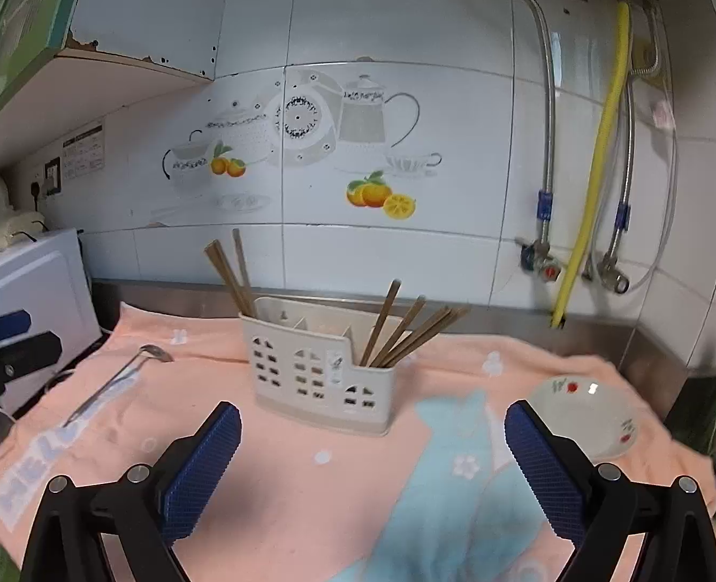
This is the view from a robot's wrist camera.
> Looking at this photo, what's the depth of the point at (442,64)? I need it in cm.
37.5 cm
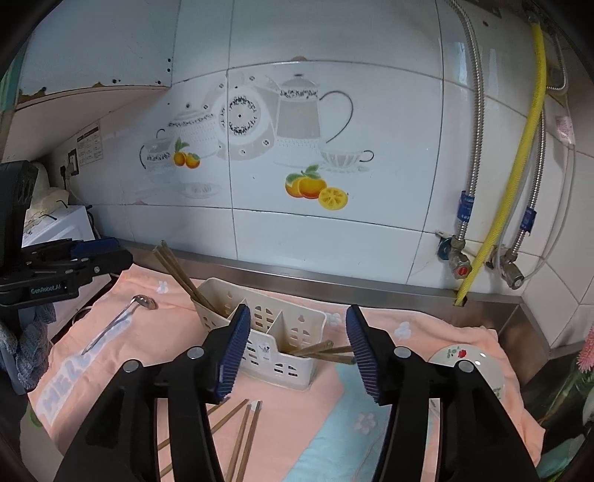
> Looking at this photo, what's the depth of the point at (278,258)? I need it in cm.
42.9 cm
